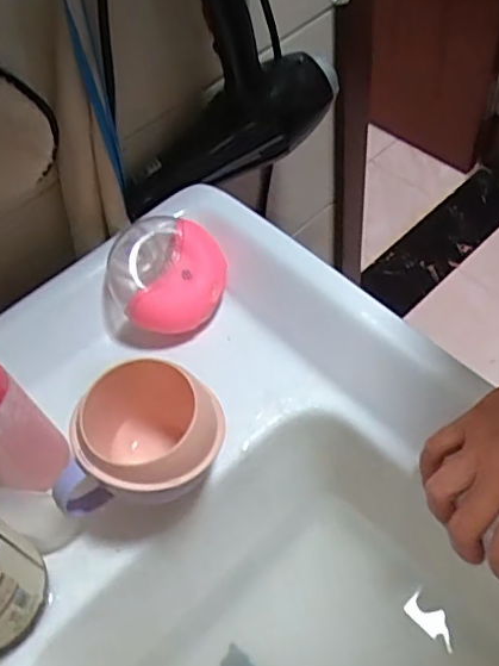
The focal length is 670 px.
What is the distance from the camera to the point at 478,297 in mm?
1551

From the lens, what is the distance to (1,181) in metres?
0.529

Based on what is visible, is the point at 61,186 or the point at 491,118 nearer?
the point at 61,186

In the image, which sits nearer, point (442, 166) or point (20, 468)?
point (20, 468)

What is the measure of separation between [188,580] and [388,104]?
1.483 m

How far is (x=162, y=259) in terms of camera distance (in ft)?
1.847

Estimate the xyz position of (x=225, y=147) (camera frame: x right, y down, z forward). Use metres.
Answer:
(-0.024, -0.185, 0.657)

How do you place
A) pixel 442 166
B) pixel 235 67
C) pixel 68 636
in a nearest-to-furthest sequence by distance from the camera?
pixel 68 636, pixel 235 67, pixel 442 166

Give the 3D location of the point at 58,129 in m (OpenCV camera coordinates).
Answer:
(-0.149, -0.159, 0.520)

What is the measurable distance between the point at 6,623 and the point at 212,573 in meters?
0.171

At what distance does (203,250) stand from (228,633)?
311mm

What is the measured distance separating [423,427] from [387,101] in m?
1.407

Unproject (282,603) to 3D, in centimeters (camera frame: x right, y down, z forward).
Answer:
(2.7, 22.0, 55.4)

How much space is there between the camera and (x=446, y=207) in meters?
1.723

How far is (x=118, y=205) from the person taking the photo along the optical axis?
25.41 inches

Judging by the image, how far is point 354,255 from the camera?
44.14 inches

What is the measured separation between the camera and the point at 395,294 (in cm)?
162.6

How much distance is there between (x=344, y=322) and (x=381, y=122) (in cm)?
135.1

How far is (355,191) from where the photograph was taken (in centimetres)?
102.3

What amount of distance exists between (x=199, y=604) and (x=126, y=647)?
62 millimetres

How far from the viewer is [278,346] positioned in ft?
1.824

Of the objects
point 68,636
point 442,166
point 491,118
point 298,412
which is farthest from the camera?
point 442,166
